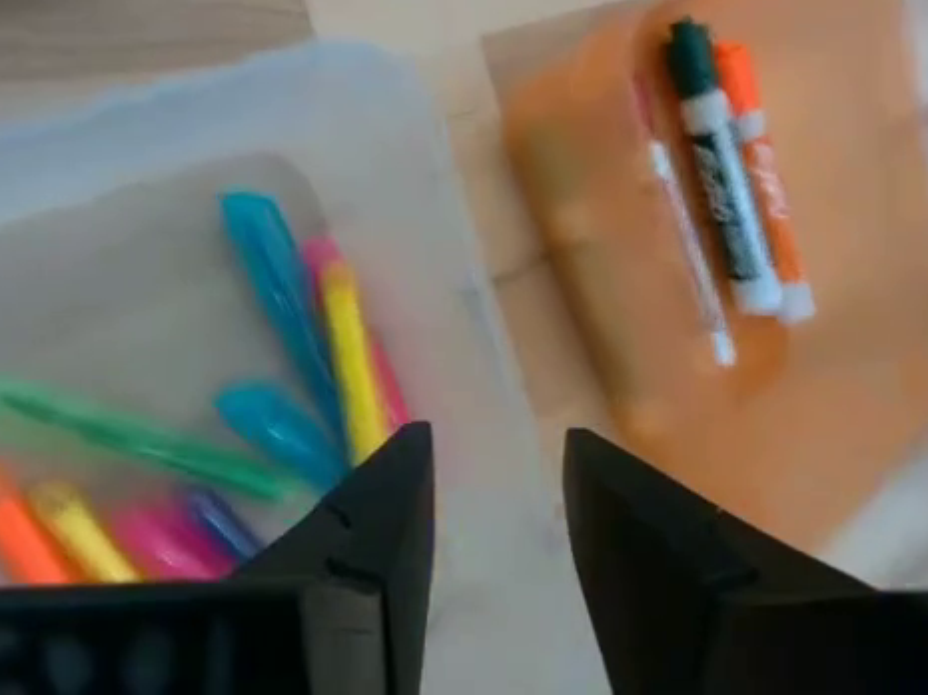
Were the pink marker at [170, 548] dragged directly toward the gripper, would it drift left or right in this view? -> right
From the point of view of a person staring straight into this camera, is the yellow marker at [58, 506] toward their right or left? -> right
With respect to the yellow marker at [58, 506], does a rightward slide of the gripper in the camera image move it toward it or away from it? -> away from it
